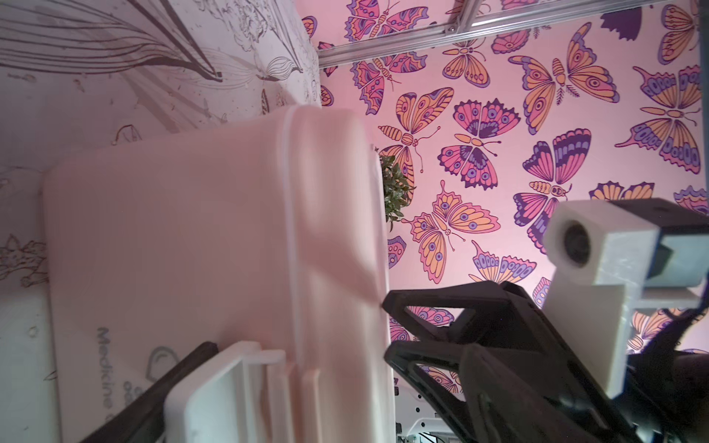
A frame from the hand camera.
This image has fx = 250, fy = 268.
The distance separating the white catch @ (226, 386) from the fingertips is 4.2 cm.
